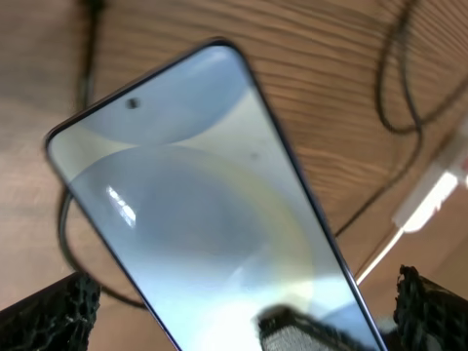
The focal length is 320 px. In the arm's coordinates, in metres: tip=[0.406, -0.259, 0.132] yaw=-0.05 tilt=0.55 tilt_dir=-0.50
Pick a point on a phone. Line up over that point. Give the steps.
Phone: pixel (173, 159)
Going straight down, the gripper lands at: (222, 246)
Error right in the image ≈ -0.007 m
Error up in the image ≈ 0.028 m
Image right, in the arm's axes = (cos(yaw), sin(yaw)) = (cos(-0.05), sin(-0.05)) = (0.999, -0.050)
Image up, in the arm's axes = (-sin(yaw), cos(yaw)) = (0.050, 0.999)
Move = error right * image right + error up * image up = -0.007 * (0.999, -0.050) + 0.028 * (0.050, 0.999) = (-0.006, 0.028) m
Goal = tip + move = (0.406, -0.259) + (-0.006, 0.028) = (0.400, -0.231) m
Distance to move = sqrt((-0.006)^2 + 0.028^2) = 0.029 m
Lined up to begin with (within 0.02 m)? 0.029 >= 0.02, so no
